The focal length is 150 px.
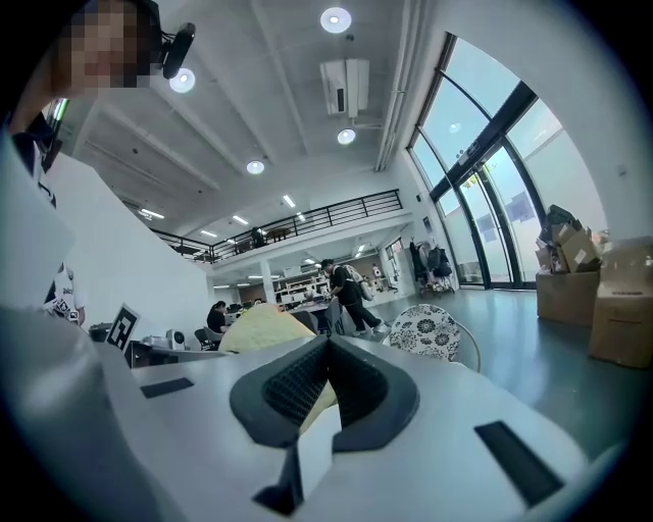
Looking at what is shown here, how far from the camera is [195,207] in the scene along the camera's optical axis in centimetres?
511.2

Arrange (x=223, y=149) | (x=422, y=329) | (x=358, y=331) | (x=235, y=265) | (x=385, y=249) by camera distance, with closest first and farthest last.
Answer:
(x=422, y=329), (x=358, y=331), (x=223, y=149), (x=235, y=265), (x=385, y=249)

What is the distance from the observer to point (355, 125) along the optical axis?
12.282 feet

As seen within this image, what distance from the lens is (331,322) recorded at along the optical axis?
2234 millimetres

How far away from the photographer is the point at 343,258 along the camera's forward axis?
6.415 m

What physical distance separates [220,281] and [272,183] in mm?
4613

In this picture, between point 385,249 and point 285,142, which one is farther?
point 385,249

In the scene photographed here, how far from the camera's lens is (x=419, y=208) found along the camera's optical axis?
13.629 ft

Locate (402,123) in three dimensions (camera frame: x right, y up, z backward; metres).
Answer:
(2.111, 3.883, -3.276)

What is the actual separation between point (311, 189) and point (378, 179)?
2.513 m

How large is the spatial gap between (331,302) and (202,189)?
6.599 m

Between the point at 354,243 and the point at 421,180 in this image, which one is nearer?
the point at 421,180

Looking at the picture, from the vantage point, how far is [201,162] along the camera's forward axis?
3.895 metres

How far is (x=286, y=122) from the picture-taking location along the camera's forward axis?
12.248ft

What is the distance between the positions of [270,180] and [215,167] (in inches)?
83.83

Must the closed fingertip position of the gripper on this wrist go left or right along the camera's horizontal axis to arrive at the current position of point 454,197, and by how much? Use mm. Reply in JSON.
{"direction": "right", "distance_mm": 3043}

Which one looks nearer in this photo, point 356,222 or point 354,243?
point 356,222

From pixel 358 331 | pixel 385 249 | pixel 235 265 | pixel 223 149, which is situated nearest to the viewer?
pixel 358 331

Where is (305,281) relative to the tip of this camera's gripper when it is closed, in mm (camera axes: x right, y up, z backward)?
(-768, -689, -5147)

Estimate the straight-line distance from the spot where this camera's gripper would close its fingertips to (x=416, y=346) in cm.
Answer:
96.0

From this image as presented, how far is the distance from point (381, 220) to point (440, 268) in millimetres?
2455

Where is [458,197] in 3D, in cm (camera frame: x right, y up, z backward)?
(295.6, 143.4, -274.2)

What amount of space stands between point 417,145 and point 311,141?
3413 mm

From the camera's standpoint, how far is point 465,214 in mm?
2699

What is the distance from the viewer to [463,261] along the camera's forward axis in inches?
125.58

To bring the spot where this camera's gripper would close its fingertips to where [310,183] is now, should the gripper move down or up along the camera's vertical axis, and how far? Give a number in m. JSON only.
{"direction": "up", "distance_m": 2.798}

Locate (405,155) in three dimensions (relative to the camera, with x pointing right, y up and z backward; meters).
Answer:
(2.464, 3.346, -4.061)
